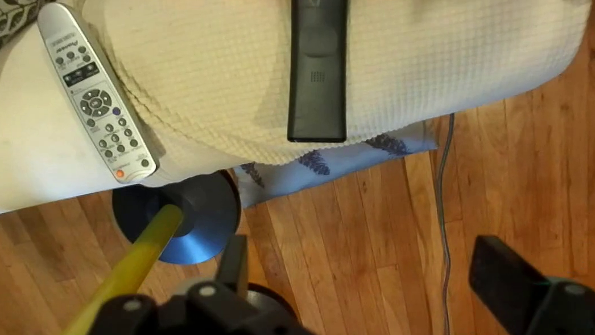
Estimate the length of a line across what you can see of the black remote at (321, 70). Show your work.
Physical size ≈ 4.7 cm
Edge pixels: (291, 70), (345, 71)
Apparent size = √((345 - 291)² + (71 - 70)²) = 54 px
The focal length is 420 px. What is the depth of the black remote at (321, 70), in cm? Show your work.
Depth = focal length · physical size / apparent size = 420 · 4.7 / 54 = 36.6 cm
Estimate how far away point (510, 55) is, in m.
0.379
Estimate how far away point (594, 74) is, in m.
0.971
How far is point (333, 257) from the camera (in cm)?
117.9
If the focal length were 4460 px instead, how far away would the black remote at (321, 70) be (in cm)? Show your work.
Depth = focal length · physical size / apparent size = 4460 · 4.7 / 54 = 388.2 cm
